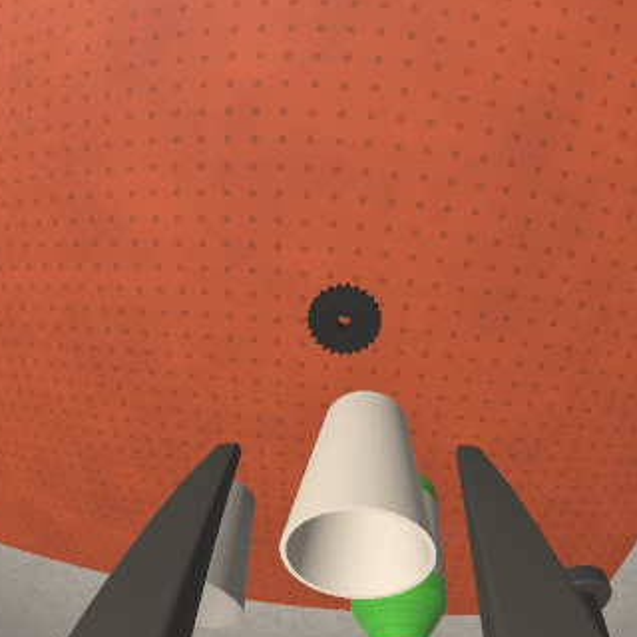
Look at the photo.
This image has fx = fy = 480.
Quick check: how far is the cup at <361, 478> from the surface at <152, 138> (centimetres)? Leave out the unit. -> 21.1
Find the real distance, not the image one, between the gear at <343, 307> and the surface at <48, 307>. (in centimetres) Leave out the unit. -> 20.6
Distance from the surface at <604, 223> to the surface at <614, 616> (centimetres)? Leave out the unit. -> 267.1
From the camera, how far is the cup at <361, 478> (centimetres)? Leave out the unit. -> 21.1
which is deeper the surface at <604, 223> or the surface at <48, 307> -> surface at <48, 307>
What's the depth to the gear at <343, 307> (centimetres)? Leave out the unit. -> 26.4
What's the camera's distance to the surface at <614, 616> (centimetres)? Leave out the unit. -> 183.1
